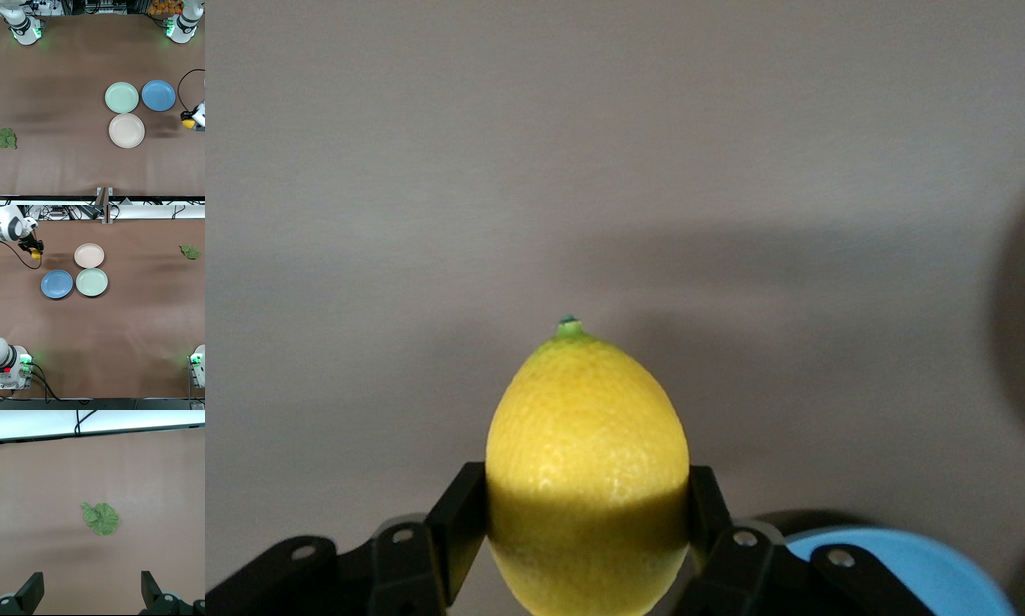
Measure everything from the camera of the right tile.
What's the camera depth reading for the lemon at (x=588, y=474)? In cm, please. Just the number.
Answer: 12.0
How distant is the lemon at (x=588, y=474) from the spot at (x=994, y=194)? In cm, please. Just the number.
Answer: 26.0
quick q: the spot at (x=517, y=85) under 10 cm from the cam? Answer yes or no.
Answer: No
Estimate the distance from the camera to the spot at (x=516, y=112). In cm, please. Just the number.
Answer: 23.4
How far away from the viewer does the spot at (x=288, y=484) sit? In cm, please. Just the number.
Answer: 25.4
